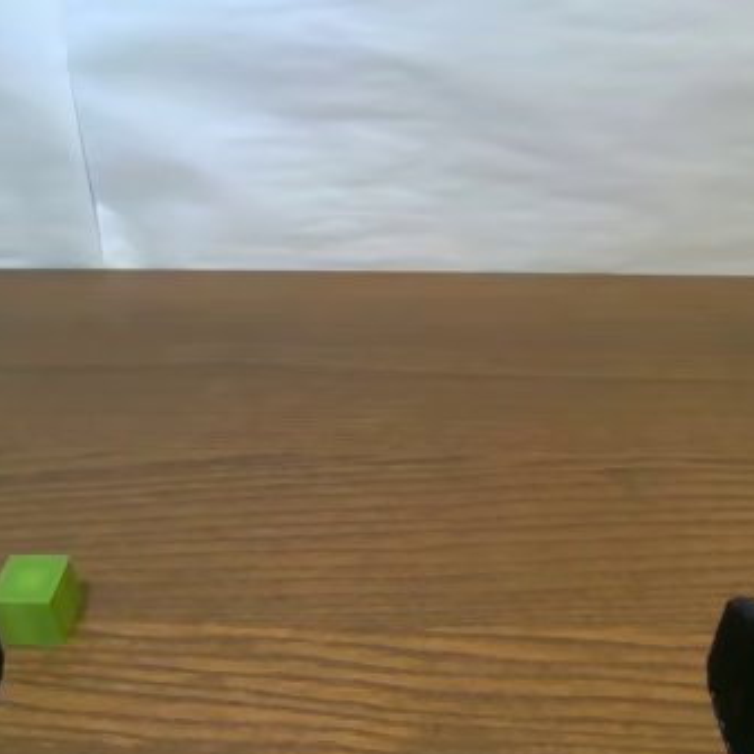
How much does the wrist need to advance for the fingertips to be even with the small green cube? Answer in millimeters. -> 144
Relative to where the hand is now, is the small green cube left or right? -> left
